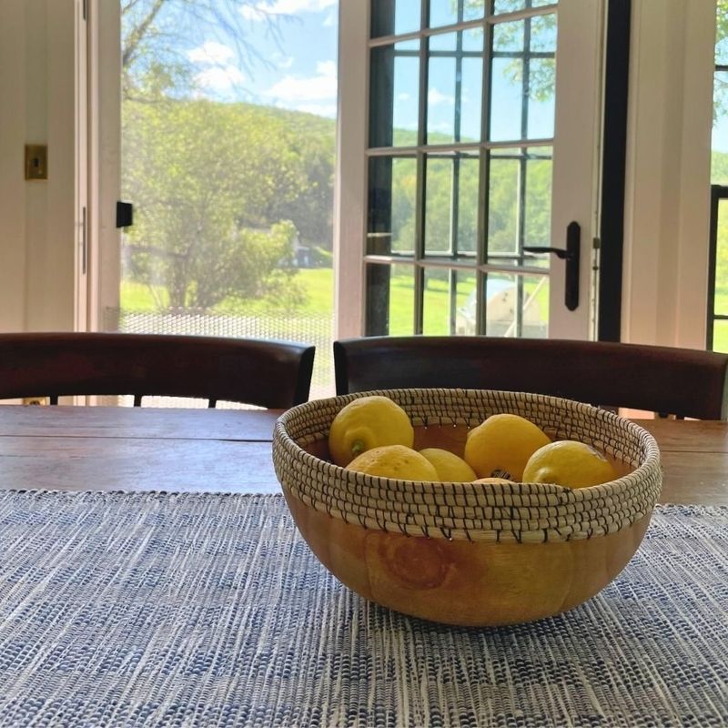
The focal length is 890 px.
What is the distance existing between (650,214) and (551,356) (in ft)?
3.26

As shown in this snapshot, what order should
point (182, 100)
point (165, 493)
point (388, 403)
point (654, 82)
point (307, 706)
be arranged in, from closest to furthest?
point (307, 706), point (388, 403), point (165, 493), point (654, 82), point (182, 100)

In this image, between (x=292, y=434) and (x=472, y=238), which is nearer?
(x=292, y=434)

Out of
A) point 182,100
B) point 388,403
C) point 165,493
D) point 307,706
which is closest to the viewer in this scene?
point 307,706

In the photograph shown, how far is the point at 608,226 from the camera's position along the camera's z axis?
2188 millimetres

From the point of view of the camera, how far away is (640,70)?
213cm

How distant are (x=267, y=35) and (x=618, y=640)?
3.05 m

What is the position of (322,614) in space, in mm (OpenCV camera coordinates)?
(-26, 157, 559)

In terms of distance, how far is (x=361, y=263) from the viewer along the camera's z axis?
106 inches

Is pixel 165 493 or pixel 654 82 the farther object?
pixel 654 82

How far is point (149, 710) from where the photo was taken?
1.46 feet

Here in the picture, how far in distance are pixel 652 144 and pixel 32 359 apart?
5.06 feet

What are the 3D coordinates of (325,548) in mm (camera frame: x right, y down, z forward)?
(-23, 110, 531)

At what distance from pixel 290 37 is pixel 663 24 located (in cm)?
152

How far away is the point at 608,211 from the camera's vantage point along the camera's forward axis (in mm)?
2191

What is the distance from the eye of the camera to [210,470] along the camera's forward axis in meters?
0.89

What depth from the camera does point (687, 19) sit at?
2.14 meters

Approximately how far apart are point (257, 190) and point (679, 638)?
116 inches

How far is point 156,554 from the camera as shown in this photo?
0.66 metres

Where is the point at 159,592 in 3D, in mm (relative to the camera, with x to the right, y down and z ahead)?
(-136, 152, 592)

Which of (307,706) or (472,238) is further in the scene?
(472,238)

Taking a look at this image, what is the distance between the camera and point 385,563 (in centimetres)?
50

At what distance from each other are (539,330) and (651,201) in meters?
0.42
